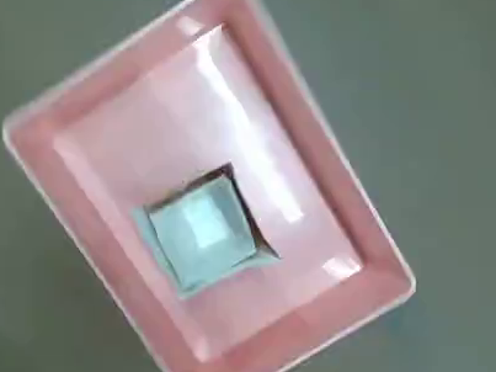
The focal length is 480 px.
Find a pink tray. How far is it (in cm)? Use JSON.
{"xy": [203, 93], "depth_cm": 49.2}
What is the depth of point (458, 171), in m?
0.51
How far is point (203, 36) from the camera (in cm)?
48.2
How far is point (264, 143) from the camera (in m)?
0.50
